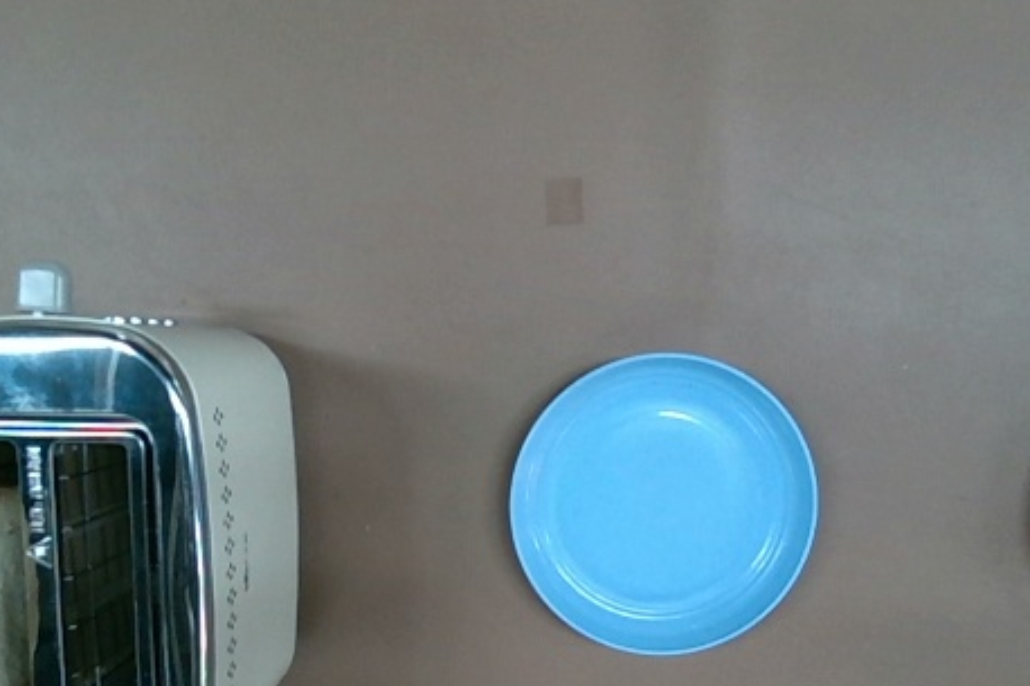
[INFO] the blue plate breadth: 20 cm
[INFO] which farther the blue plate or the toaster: the blue plate
